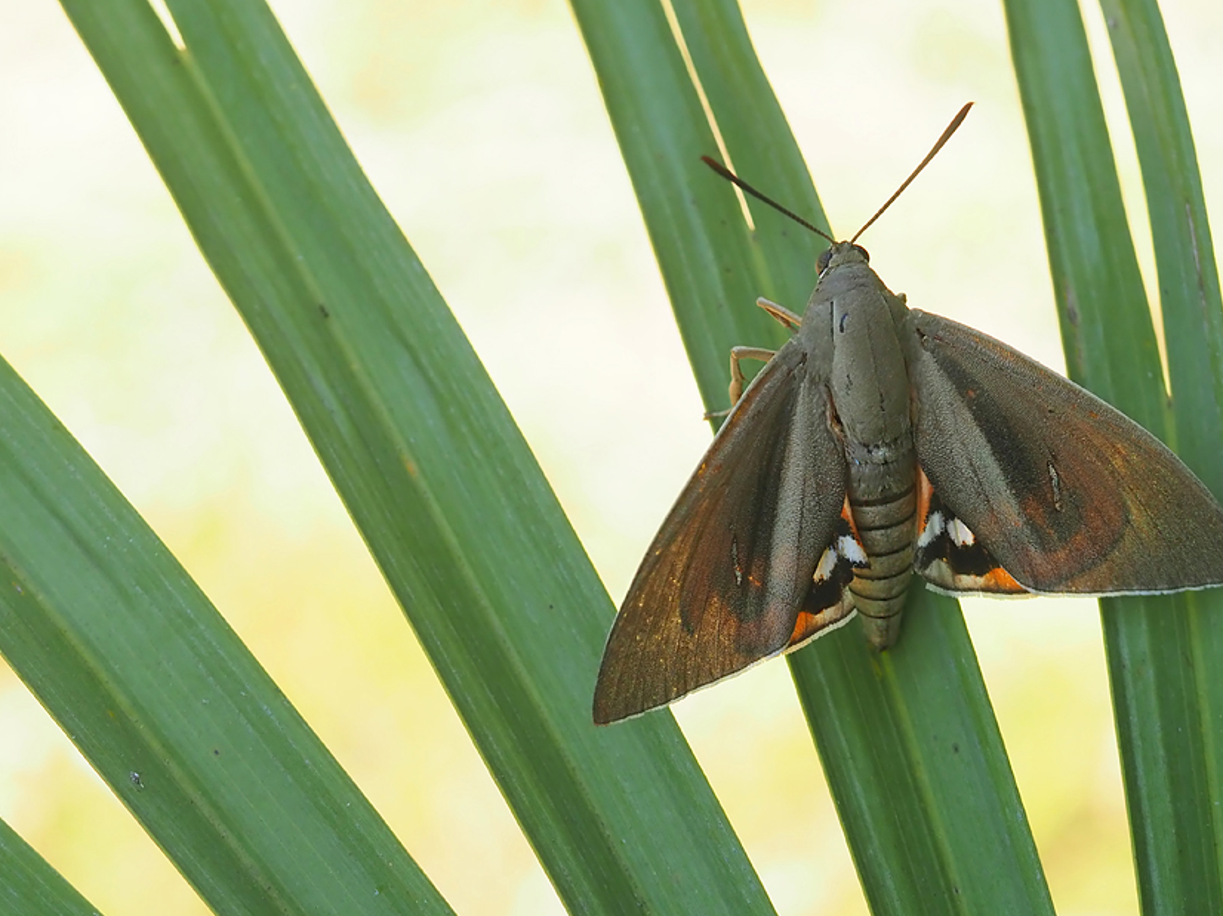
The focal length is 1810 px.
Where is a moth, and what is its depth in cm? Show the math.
Position in the image: (898, 490)
Edges: (653, 543), (1154, 437)
Span in the image = √((1154 − 653)² + (543 − 437)²) = 512 px
Physical span ≈ 4.7 cm
Depth = focal length × physical span / span in the image = 1810 × 4.7 / 512 = 16.6 cm
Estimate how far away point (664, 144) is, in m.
0.164
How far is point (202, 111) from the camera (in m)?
0.153
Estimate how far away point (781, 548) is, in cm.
16.6
